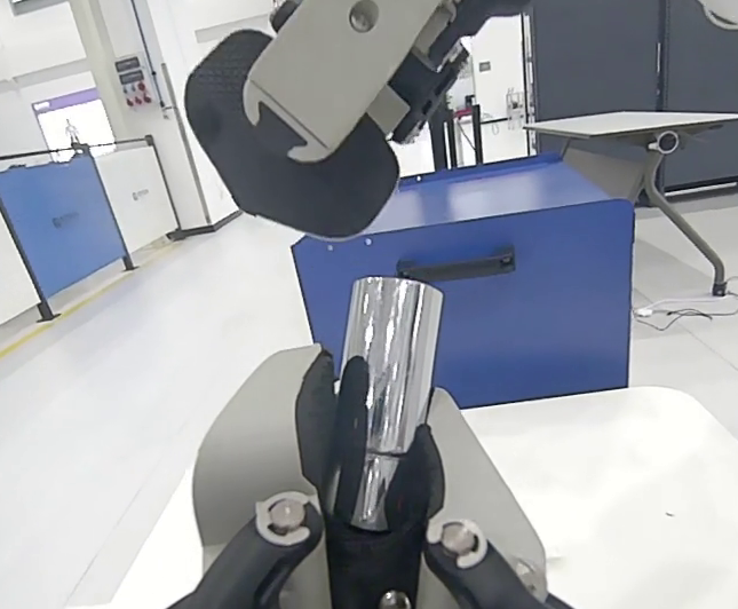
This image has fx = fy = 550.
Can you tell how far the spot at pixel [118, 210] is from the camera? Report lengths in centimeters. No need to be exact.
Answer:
Its depth is about 535 centimeters.
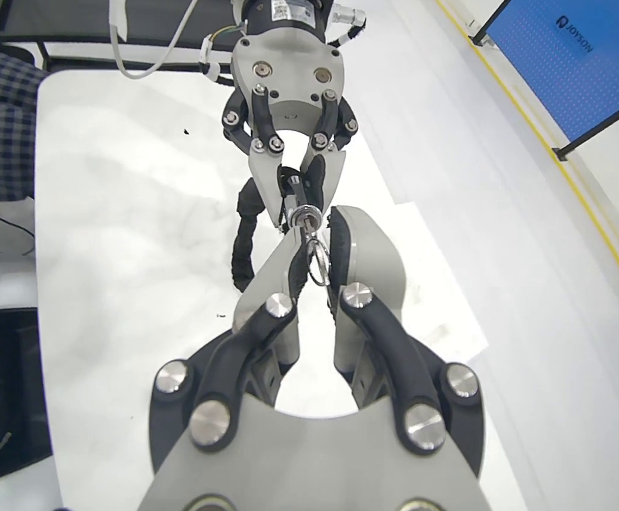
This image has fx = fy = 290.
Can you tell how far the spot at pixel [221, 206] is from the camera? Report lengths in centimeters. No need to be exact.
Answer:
Its depth is about 48 centimeters.
